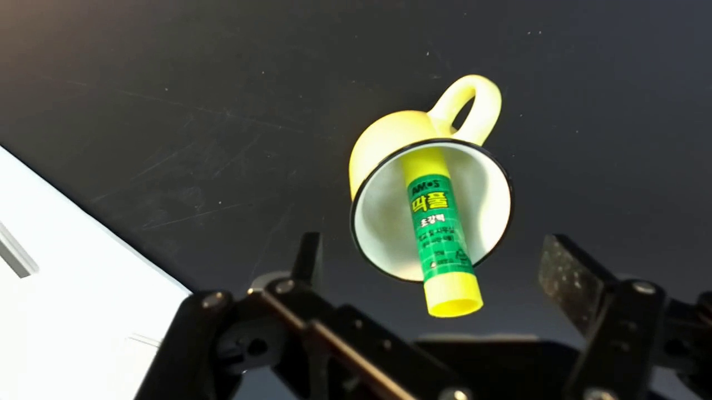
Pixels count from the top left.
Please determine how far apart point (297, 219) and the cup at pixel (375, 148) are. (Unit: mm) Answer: 111 mm
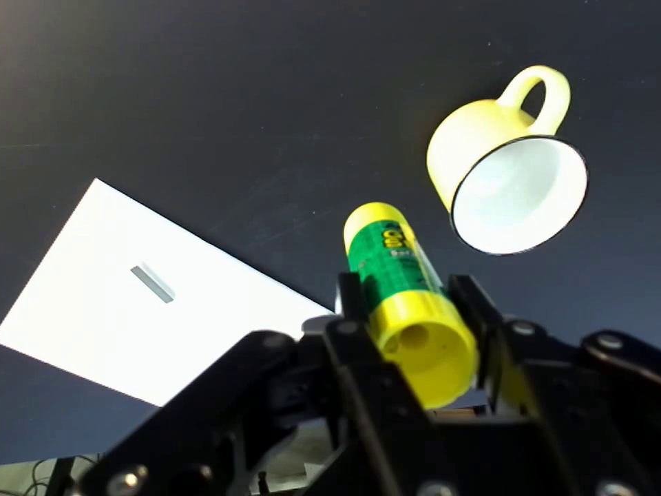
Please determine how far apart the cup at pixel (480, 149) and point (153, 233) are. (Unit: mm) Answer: 274 mm
